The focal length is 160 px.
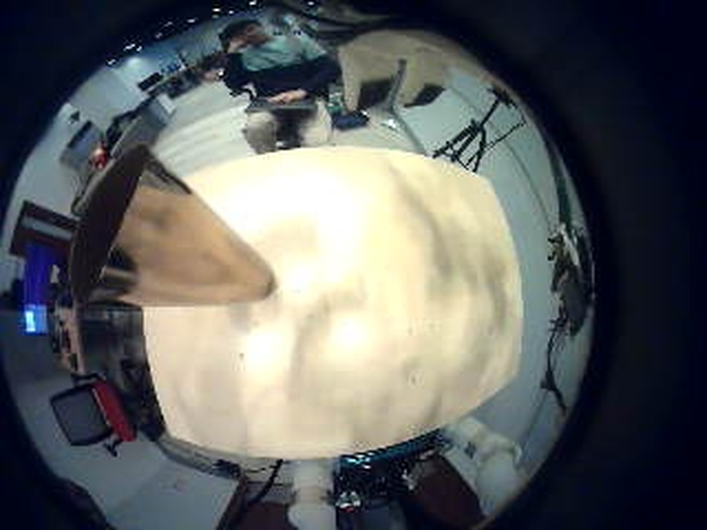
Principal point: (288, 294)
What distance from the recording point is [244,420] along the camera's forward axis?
0.305m

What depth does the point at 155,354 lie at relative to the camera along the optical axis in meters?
0.334

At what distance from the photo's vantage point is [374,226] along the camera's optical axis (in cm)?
30.7

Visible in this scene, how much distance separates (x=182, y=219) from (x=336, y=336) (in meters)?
0.293

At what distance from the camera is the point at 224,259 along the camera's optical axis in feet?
0.453

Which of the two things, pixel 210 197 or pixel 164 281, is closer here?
pixel 164 281

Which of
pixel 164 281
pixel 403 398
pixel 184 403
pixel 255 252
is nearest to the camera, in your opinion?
pixel 164 281

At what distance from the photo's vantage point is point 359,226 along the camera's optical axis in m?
0.310

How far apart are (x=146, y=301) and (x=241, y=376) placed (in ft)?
0.902

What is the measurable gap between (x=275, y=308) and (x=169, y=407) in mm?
414

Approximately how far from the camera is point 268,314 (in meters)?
0.315

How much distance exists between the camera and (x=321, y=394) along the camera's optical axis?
0.968 ft

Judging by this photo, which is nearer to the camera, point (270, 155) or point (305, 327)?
point (305, 327)

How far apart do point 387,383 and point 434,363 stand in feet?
0.397

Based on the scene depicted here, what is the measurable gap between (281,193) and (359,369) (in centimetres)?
40.4

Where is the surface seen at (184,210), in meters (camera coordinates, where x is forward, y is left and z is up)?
(0.084, 0.067, 0.052)

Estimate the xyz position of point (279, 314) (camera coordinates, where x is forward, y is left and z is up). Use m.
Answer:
(0.313, 0.024, -0.040)

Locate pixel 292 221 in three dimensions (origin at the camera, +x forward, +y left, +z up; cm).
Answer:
(32.3, -0.2, 14.8)

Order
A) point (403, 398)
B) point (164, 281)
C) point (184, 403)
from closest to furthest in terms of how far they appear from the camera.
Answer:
1. point (164, 281)
2. point (403, 398)
3. point (184, 403)

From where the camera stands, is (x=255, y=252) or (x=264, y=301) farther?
(x=264, y=301)

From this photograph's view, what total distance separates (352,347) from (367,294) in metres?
0.106

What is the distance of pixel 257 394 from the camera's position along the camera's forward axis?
1.006 feet

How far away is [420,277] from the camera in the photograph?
291mm
